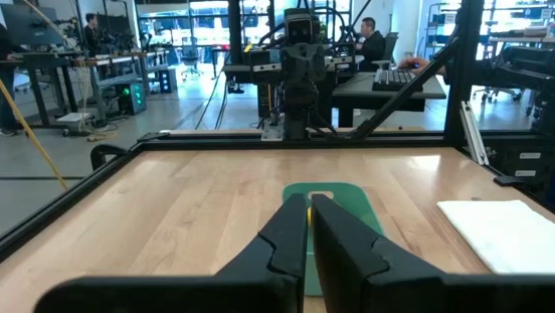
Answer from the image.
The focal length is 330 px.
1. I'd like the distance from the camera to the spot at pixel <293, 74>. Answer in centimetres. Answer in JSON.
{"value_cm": 53.8}
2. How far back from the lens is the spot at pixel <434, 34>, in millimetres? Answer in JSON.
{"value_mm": 3581}
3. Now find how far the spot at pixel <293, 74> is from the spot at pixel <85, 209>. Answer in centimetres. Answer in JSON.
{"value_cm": 38.6}
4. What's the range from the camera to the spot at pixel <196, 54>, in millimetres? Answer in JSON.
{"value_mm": 4593}
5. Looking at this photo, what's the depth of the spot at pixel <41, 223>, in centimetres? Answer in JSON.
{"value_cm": 44.3}
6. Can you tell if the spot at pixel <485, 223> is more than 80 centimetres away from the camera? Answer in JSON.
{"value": false}
